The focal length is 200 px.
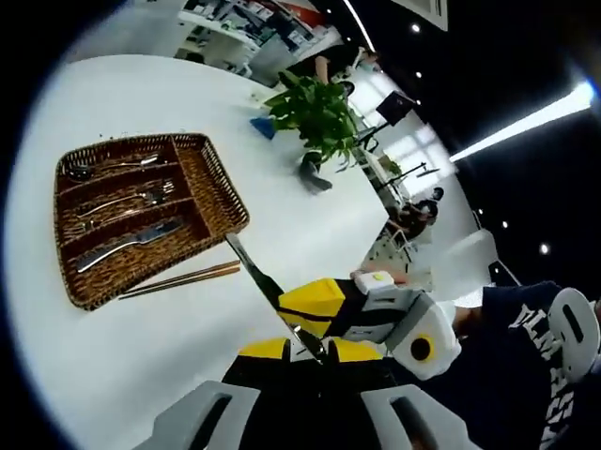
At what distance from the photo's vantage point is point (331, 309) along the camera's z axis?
0.428 feet

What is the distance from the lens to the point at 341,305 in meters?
0.128
